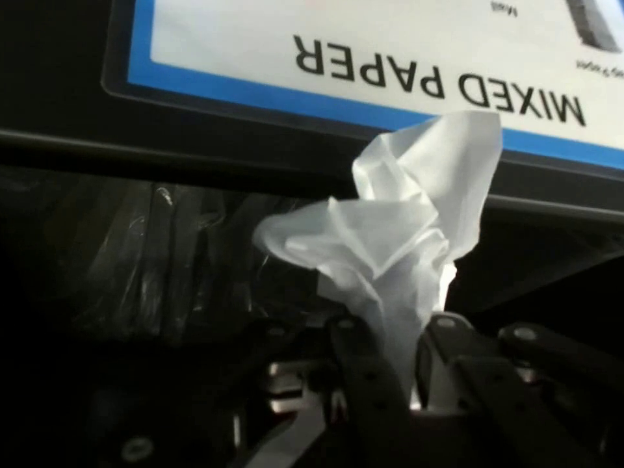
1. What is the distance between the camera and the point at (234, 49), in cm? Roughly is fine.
17
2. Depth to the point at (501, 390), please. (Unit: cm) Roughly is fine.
10
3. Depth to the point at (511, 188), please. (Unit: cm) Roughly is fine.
20
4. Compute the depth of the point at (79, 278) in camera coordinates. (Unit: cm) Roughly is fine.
35
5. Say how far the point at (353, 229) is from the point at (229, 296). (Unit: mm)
411
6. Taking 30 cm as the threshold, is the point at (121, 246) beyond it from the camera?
yes
